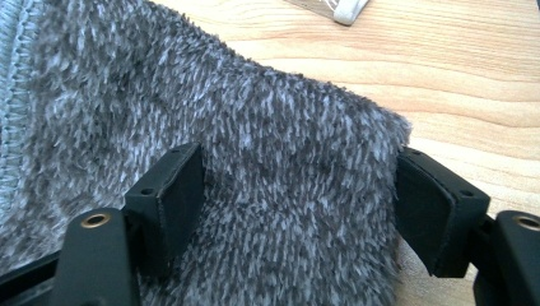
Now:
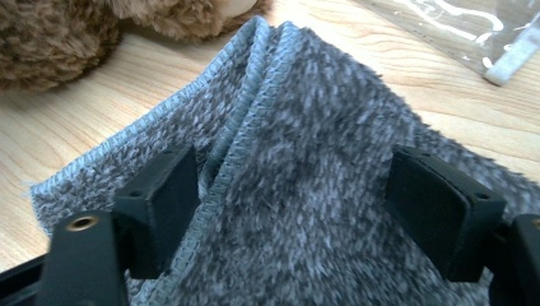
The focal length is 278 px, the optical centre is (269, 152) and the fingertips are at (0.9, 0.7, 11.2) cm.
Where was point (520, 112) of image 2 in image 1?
[368, 45]
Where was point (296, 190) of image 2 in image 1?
[111, 146]
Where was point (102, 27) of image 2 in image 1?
out of view
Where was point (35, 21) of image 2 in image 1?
out of view
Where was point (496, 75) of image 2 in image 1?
[341, 15]
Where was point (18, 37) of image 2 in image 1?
out of view
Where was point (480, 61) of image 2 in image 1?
[327, 5]
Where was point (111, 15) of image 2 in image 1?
out of view
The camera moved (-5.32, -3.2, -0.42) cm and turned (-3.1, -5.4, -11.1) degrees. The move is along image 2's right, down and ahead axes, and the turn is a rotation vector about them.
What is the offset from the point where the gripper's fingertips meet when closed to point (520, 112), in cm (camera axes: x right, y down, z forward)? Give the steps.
Same point in image 1: (368, 45)
Lens distortion: small
Corrected for the turn = (368, 45) rotated by (3.1, 5.4, 11.1) degrees = (423, 48)
Parallax in x = 423 - 520 = -97 px
Pixels from centre = 423 - 269 = 154 px
Depth = (focal length * move right - pixels from centre * move ahead) / parallax = (278 * (-5.32) - 154 * (-0.42)) / (-97) = (-1478.96 - (-64.68)) / (-97) = -1414.28 / (-97) = 14.6 cm
Right of the camera = (x - centre x) * depth / focal length = (520 - 269) * 14.6 / 278 = 13.2 cm
Down from the camera = (y - centre y) * depth / focal length = (112 - 152) * 14.6 / 278 = -2.1 cm
From the fingertips = (right, down, depth) - fingertips = (13.2, -2.1, 14.6) - (0.9, 0.7, 11.2) = (12.3, -2.8, 3.4) cm
Between the fingers? no
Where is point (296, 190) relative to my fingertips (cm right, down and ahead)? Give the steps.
Same point in image 1: (111, 146)
Lens distortion: small
Corrected for the turn = (111, 146) rotated by (3.1, 5.4, 11.1) degrees = (148, 105)
Parallax in x = 148 - 296 = -148 px
Pixels from centre = 148 - 269 = -121 px
Depth = (focal length * move right - pixels from centre * move ahead) / parallax = (278 * (-5.32) - (-121) * (-0.42)) / (-148) = (-1478.96 - 50.82) / (-148) = -1529.78 / (-148) = 10.3 cm
Right of the camera = (x - centre x) * depth / focal length = (296 - 269) * 10.3 / 278 = 1.0 cm
Down from the camera = (y - centre y) * depth / focal length = (190 - 152) * 10.3 / 278 = 1.4 cm
From the fingertips = (right, down, depth) - fingertips = (1.0, 1.4, 10.3) - (0.9, 0.7, 11.2) = (0.1, 0.7, -0.9) cm
Between the fingers? yes
